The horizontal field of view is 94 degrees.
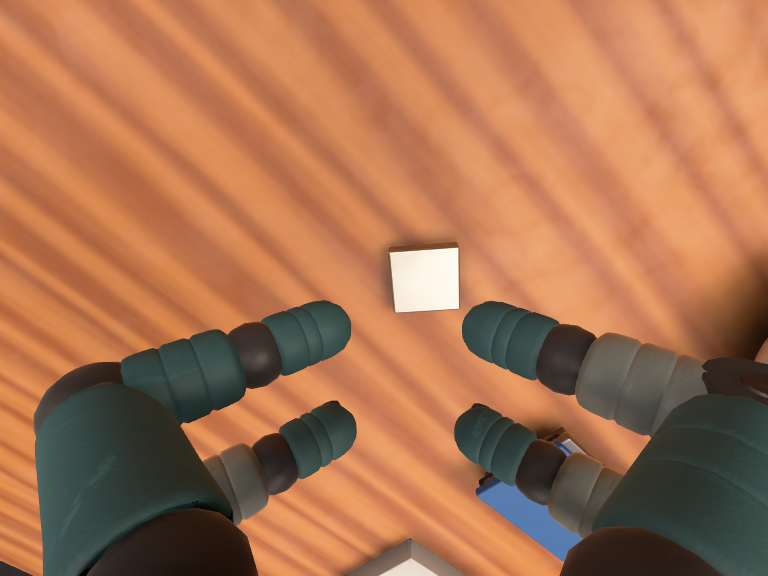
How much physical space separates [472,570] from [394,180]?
451 millimetres

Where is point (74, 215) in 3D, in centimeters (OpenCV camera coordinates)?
(-22.9, -5.4, 26.3)

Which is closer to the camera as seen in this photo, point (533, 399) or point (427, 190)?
point (427, 190)

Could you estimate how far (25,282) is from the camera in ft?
0.949

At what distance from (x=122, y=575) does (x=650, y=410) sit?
0.081 metres

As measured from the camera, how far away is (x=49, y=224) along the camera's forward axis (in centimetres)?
26.7

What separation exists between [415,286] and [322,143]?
0.116 meters

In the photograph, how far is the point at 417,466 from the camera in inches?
13.82

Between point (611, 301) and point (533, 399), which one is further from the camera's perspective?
point (533, 399)

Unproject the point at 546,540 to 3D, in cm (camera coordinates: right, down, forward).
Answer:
(15.4, 23.9, 33.7)

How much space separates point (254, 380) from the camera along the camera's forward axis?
8.2cm

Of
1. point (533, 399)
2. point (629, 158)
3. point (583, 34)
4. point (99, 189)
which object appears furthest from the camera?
point (533, 399)

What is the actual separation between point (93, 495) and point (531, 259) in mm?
261

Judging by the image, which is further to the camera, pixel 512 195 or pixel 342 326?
pixel 512 195

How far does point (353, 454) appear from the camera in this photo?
0.349 metres

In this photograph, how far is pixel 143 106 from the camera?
23.0cm

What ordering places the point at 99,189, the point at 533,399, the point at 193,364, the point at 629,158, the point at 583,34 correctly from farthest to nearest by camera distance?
the point at 533,399 → the point at 99,189 → the point at 629,158 → the point at 583,34 → the point at 193,364

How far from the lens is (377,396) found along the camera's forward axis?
1.042ft

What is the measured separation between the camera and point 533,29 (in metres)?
0.202

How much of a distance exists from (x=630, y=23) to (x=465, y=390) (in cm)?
27.0

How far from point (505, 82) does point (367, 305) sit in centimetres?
17.5

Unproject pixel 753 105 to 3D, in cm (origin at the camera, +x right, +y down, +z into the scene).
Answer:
(21.9, -10.8, 21.1)

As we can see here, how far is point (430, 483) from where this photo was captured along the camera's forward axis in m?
0.360
